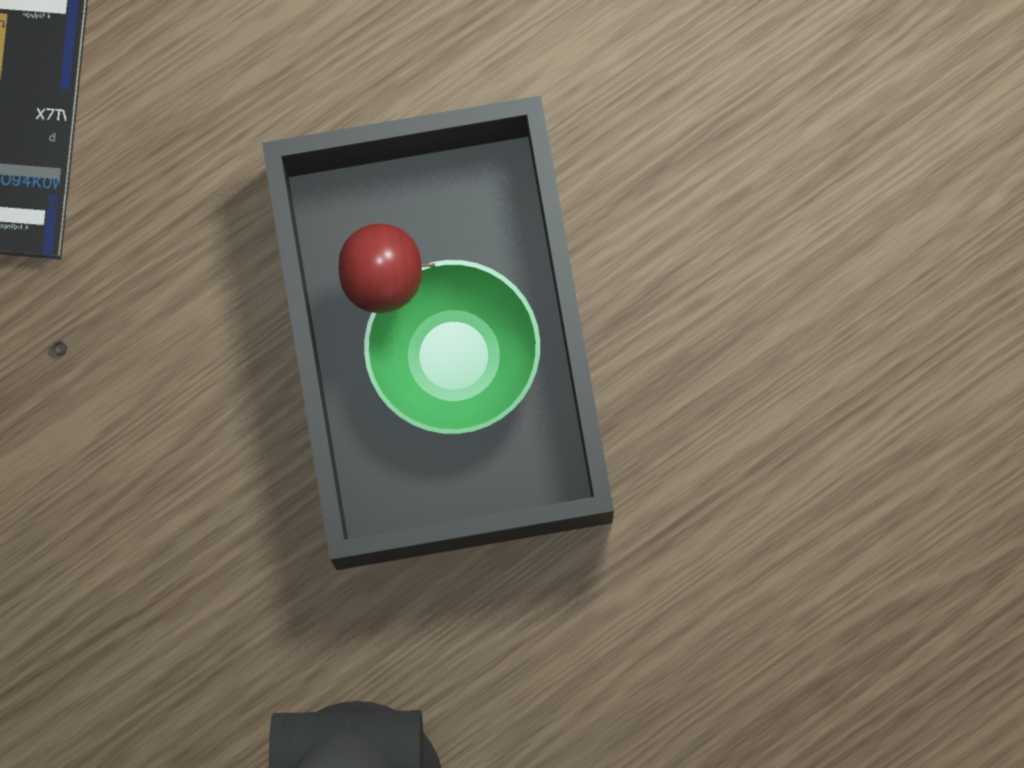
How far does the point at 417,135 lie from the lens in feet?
8.475

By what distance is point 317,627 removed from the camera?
8.524 feet

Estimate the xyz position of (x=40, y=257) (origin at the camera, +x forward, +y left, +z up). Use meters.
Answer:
(2.641, 0.341, 0.092)

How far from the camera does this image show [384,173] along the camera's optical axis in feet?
8.677

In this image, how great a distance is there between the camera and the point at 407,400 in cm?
260.0

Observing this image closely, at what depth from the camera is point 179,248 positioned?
8.666ft

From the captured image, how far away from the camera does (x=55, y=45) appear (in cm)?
264.8

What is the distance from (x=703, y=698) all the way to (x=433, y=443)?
10.43 inches

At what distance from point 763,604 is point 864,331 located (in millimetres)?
211

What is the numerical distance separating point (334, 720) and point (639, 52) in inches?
22.10

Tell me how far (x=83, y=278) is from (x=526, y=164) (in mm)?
331

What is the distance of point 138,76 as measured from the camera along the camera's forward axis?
8.732 ft

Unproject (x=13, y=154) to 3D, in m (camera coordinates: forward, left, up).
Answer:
(2.636, 0.360, 0.166)

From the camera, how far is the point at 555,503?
260.6 centimetres
